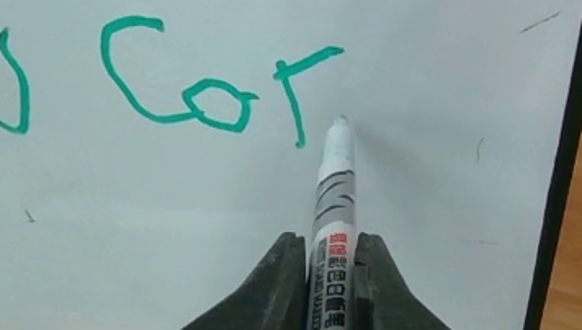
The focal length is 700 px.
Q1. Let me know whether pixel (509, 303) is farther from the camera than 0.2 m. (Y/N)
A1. Y

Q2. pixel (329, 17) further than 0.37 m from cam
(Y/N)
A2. N

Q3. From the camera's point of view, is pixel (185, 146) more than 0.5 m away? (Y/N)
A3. N

